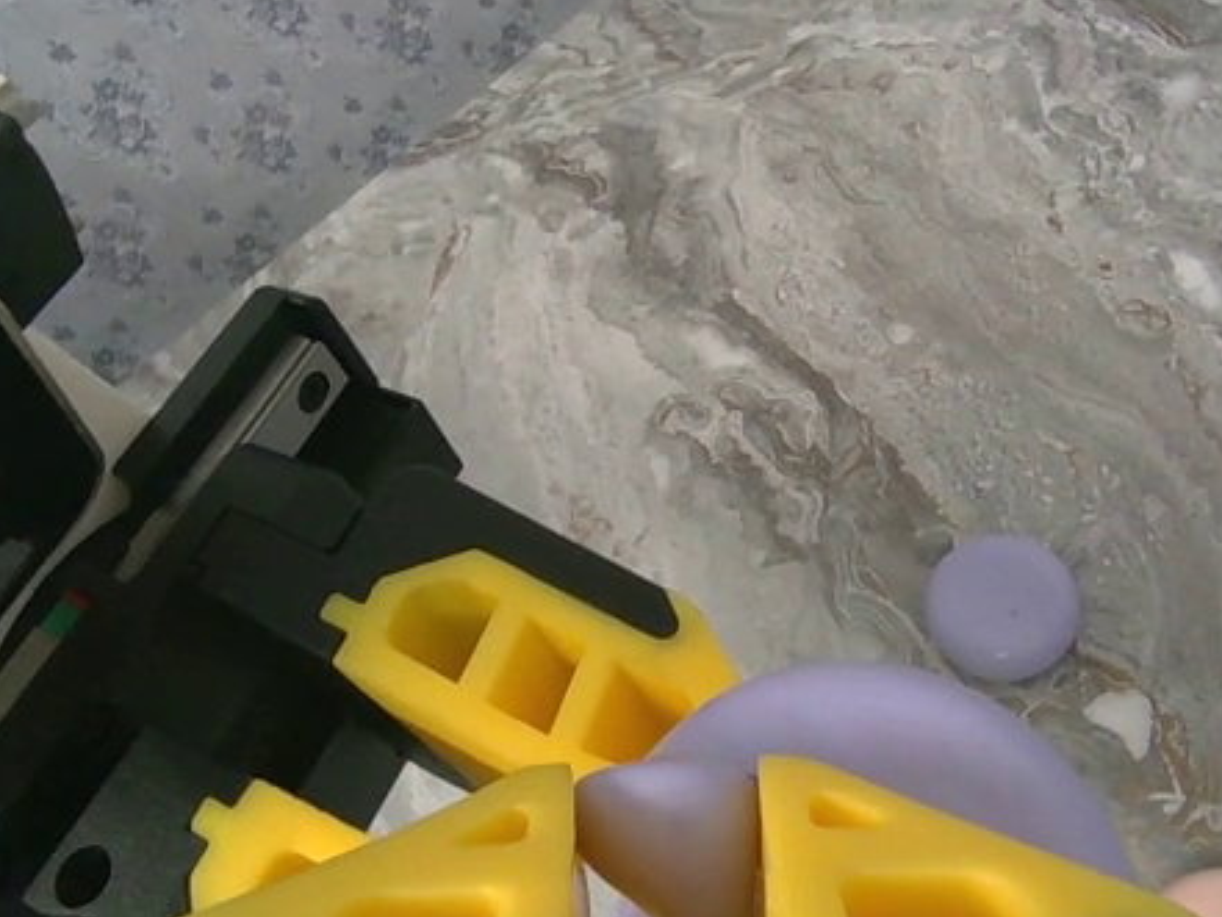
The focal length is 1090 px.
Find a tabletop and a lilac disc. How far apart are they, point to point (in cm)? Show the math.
Tabletop: at (1098, 162), depth ≈ 46.7 cm
Lilac disc: at (1004, 608), depth ≈ 34.7 cm
Gap across the image ≈ 18.8 cm
Depth gap = 46.7 − 34.7 = 12.0 cm
Straight-line distance = √(gap across the image² + depth gap²) = √(18.8² + 12.0²) = 22.3 cm
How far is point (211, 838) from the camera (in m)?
0.12
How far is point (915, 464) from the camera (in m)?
0.41
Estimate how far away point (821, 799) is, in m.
0.08
